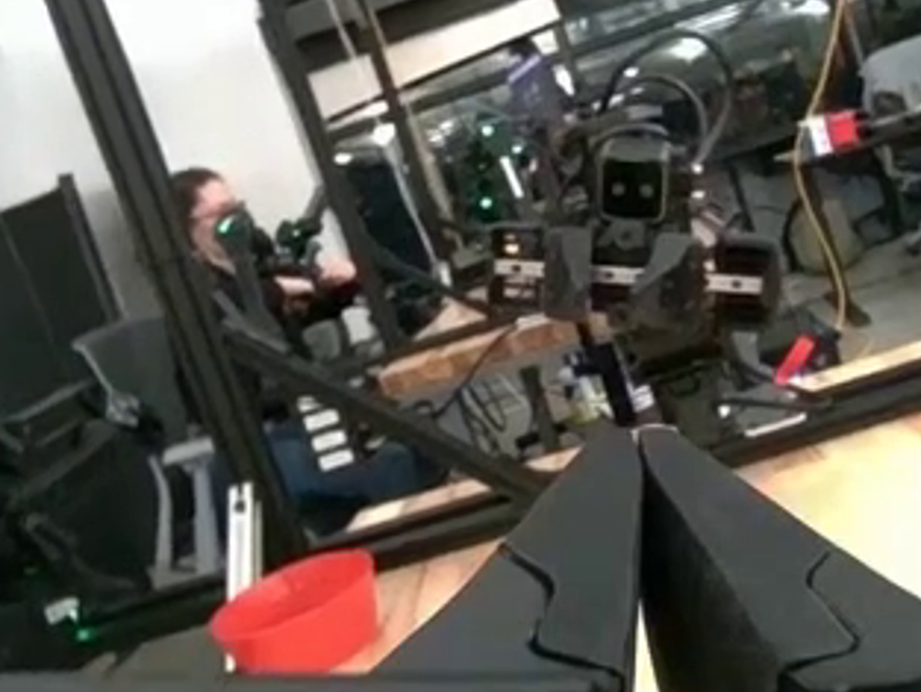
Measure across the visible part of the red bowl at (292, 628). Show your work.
Real size ≈ 10.3 cm
Edge pixels: (234, 656), (376, 585)
Size in the image = √((376 − 234)² + (656 − 585)²) = 159 px
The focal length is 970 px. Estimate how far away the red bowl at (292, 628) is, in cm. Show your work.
Distance from the camera = focal length × real size / size in the image = 970 × 10.3 / 159 = 62.8 cm
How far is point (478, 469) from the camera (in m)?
0.782
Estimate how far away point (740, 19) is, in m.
4.100
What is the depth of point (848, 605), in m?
0.066
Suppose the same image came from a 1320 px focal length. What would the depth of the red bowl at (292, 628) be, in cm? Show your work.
Distance from the camera = focal length × real size / size in the image = 1320 × 10.3 / 159 = 85.5 cm
